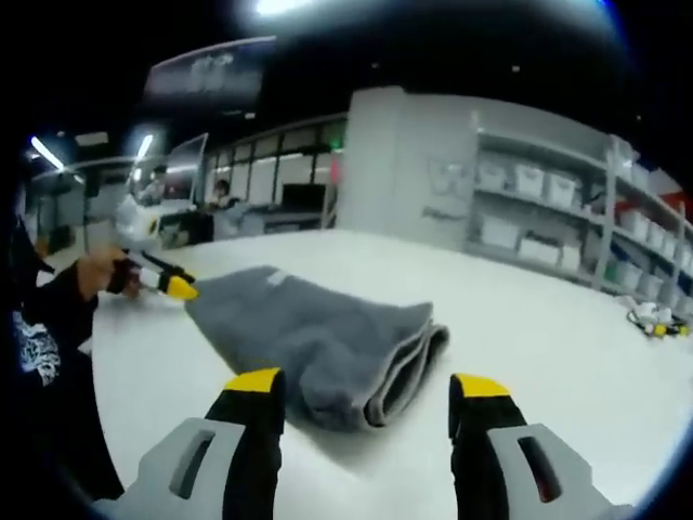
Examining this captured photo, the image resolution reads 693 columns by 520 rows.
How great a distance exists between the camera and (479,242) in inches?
86.78

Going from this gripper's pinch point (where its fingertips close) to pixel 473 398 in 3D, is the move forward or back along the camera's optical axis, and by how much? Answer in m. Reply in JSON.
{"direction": "back", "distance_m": 0.053}

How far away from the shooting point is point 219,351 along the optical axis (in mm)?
201

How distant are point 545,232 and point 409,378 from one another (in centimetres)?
297.4

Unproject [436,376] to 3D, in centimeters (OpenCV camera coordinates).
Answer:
(8.1, 11.2, 21.5)

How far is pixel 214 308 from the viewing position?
0.25 m

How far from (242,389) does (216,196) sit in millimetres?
4011

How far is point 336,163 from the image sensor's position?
9.766 feet

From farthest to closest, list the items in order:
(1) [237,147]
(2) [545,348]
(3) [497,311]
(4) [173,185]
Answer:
(1) [237,147] → (4) [173,185] → (3) [497,311] → (2) [545,348]

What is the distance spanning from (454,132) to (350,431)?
3173mm

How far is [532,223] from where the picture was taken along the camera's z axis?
7.084 feet

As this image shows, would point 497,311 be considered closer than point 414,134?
Yes

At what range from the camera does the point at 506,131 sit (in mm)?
2042

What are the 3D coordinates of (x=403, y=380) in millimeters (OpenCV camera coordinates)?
(36, 91, 173)

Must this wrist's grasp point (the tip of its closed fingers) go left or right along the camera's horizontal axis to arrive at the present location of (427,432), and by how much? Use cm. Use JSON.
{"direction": "right", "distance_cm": 4.2}

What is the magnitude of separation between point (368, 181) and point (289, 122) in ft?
8.61

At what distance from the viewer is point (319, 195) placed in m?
3.81

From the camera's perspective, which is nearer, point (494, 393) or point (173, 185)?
point (494, 393)

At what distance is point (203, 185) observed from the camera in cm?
489.5

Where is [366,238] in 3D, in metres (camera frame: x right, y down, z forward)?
(0.033, -0.154, 1.121)

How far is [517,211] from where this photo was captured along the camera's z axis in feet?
7.30

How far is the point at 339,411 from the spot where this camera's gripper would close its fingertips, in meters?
0.04

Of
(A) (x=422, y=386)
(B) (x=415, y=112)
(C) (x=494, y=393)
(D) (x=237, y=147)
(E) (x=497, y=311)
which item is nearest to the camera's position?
(C) (x=494, y=393)

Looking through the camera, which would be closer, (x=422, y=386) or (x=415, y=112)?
(x=422, y=386)

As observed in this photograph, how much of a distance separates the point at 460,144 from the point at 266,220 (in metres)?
2.51

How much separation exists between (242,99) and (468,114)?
284.5 centimetres

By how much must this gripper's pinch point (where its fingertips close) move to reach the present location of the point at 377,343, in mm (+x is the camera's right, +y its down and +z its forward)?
(5, 12, 76)
